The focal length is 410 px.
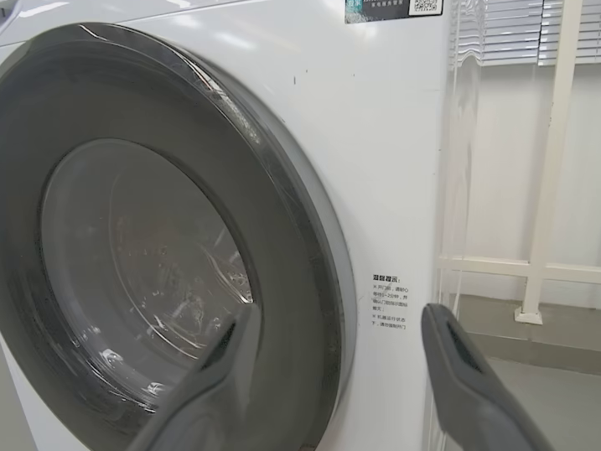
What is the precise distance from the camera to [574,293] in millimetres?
1225

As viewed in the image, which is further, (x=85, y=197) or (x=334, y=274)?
(x=85, y=197)

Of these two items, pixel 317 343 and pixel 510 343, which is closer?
pixel 317 343

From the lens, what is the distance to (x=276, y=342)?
0.343 m

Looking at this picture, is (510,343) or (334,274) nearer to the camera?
(334,274)

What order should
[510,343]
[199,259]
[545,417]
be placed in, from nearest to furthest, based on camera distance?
[199,259]
[545,417]
[510,343]

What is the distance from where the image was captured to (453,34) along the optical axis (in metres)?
0.286

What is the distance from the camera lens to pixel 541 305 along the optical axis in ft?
4.135

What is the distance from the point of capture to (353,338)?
13.55 inches

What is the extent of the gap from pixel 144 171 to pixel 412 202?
0.917 ft

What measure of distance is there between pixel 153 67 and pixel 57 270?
12.25 inches

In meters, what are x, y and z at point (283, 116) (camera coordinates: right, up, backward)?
(-0.014, 0.084, -0.336)

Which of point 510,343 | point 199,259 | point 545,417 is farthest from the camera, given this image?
point 510,343

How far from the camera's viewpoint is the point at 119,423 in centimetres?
47.6

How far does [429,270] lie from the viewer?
1.026 ft

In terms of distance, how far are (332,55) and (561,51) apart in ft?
3.184

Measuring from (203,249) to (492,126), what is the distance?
1101 millimetres

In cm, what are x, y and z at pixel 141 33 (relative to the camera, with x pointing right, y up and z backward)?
(-12.0, 14.2, -33.5)

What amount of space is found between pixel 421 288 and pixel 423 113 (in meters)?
0.129

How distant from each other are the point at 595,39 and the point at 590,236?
53.0cm

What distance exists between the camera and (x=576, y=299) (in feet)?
4.027

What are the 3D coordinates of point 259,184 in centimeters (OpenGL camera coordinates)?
(-3.1, 3.0, -31.3)

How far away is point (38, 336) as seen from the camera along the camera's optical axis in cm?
50.8
